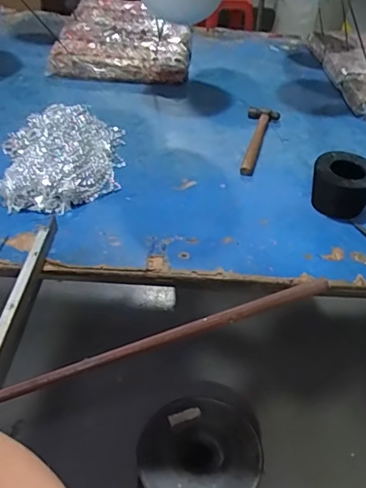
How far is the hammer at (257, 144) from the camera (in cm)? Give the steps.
Edges: (258, 108), (249, 176)
Real size parallel to the image plane ≈ 15.1 cm
Apparent size = √((258 - 249)² + (176 - 108)²) = 69 px
Focal length ≈ 460 px
Depth = focal length · real size / apparent size = 460 · 15.1 / 69 = 100.7 cm
